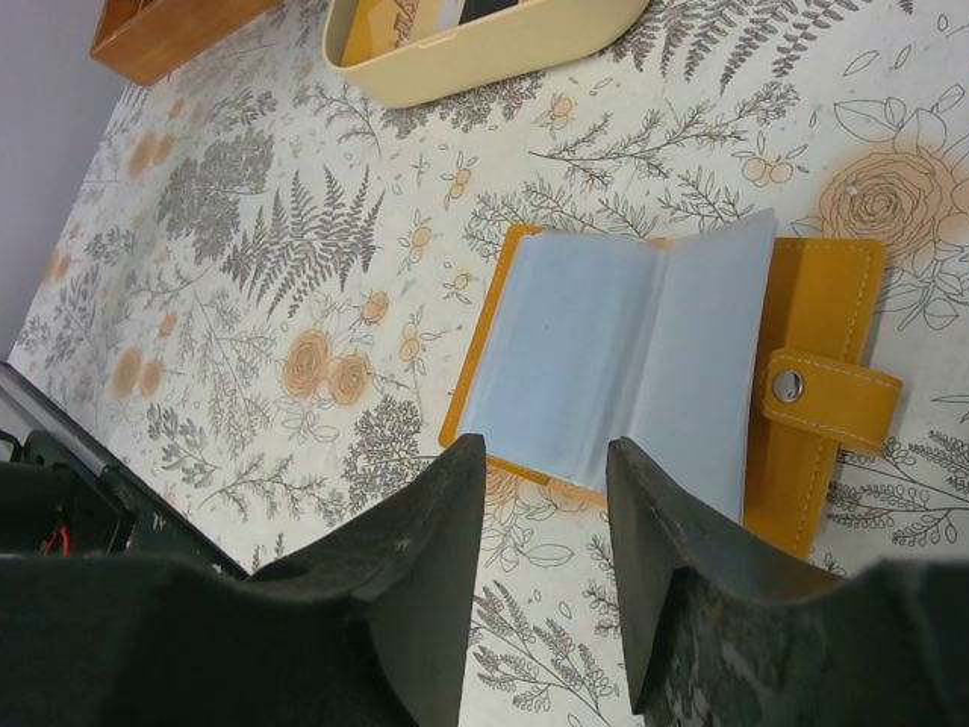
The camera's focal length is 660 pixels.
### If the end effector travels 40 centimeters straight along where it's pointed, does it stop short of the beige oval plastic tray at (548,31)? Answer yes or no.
no

